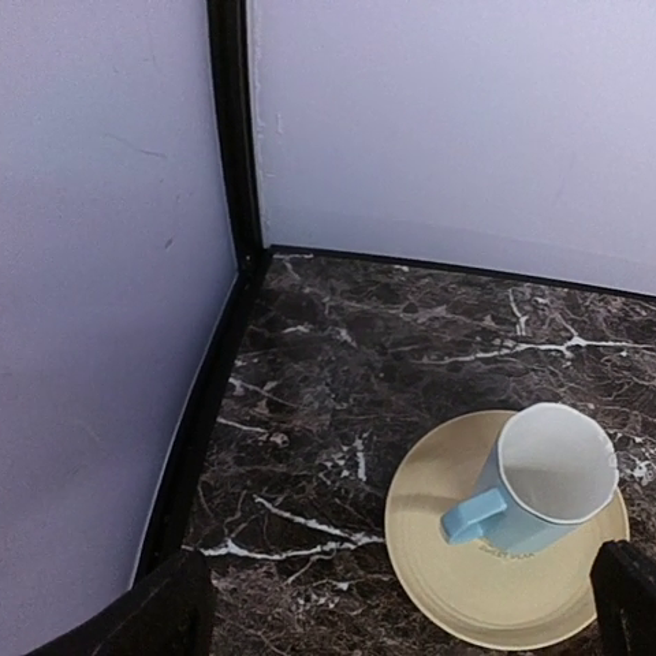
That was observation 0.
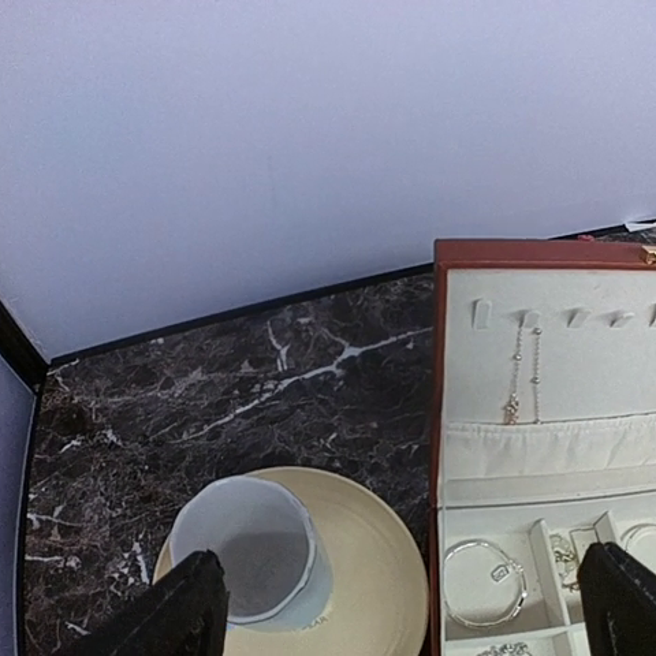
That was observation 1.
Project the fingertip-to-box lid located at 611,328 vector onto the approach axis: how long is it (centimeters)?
15.6 centimetres along the approach axis.
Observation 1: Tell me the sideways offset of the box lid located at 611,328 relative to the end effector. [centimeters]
Estimate: 11.5 centimetres right.
